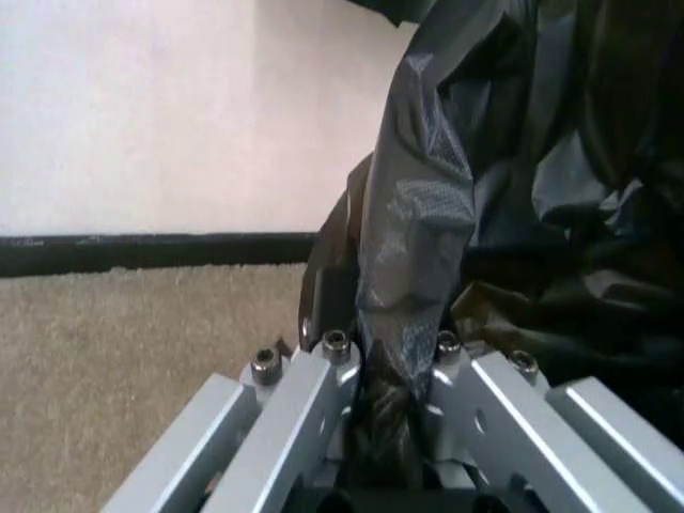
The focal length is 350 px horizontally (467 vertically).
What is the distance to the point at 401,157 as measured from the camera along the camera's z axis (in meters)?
0.093

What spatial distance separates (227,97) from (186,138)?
0.064 meters

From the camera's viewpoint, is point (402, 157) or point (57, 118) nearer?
point (402, 157)

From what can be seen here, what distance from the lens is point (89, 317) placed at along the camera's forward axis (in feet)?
1.479

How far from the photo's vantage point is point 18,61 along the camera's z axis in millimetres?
319

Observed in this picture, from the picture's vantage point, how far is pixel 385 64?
1.422 ft

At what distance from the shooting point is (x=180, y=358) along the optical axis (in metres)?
0.463

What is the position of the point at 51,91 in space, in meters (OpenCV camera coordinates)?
(-0.292, -0.127, 0.341)

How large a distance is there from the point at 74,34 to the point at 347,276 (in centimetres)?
36.7

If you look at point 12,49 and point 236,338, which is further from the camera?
point 236,338

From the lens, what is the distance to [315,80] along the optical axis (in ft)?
1.372

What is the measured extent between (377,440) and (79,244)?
509 millimetres

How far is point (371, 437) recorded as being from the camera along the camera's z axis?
0.308 feet

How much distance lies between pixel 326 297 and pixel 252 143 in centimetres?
37.5

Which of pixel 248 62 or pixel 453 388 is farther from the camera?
pixel 248 62

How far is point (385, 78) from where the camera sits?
0.444m

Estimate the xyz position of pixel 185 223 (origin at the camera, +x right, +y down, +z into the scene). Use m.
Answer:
(-0.224, -0.038, 0.490)
